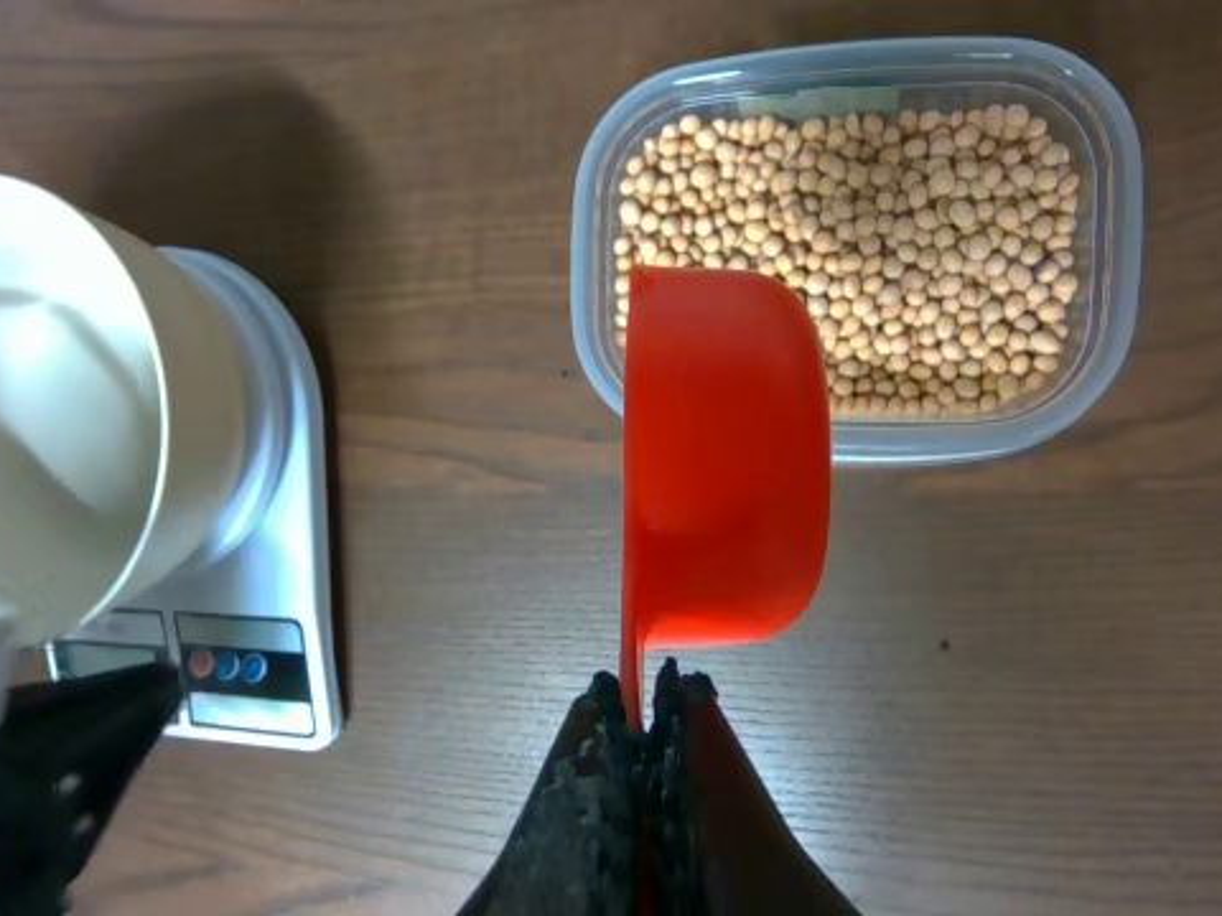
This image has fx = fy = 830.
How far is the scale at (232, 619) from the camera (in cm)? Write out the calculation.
Actual size ≈ 19.9 cm
Edges: (179, 737), (297, 326)
Size in the image = √((297 − 179)² + (737 − 326)²) = 428 px
Depth = focal length × actual size / size in the image = 830 × 19.9 / 428 = 38.6 cm
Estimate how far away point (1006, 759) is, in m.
0.301
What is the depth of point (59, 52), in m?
0.393
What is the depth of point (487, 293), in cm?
34.4
